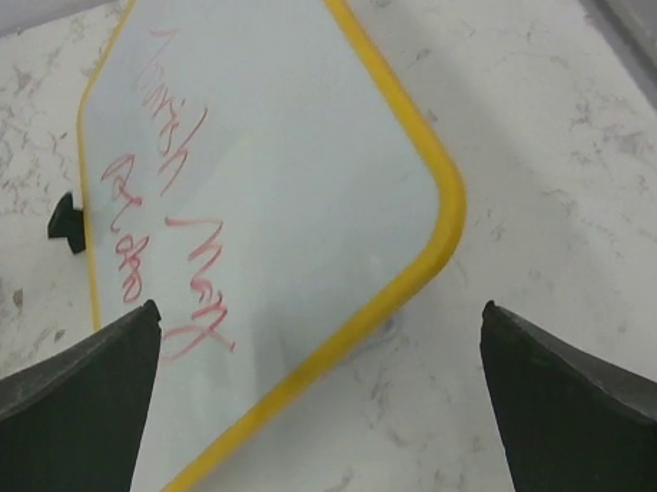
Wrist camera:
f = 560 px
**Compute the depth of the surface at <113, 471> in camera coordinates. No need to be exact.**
12 cm

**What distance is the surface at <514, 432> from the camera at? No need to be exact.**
13 cm

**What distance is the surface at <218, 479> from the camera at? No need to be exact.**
27 cm

